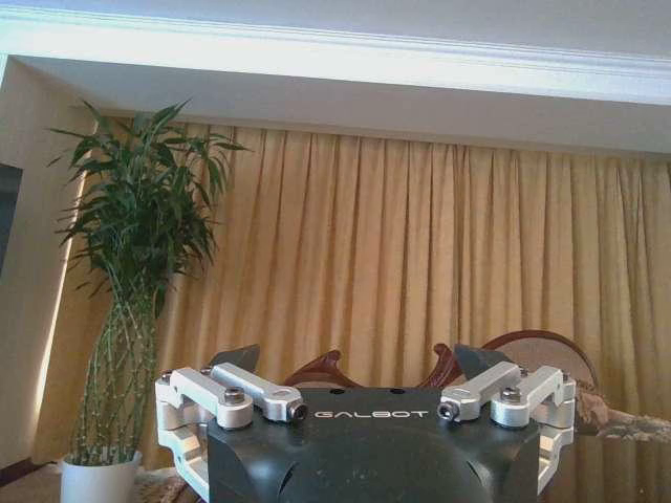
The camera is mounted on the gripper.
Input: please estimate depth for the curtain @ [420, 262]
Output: 108.6in
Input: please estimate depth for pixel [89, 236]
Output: 81.0in
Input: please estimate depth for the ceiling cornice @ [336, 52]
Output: 85.1in
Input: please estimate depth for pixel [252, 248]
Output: 110.1in
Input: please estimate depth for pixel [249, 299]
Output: 107.9in
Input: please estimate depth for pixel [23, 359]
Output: 94.9in
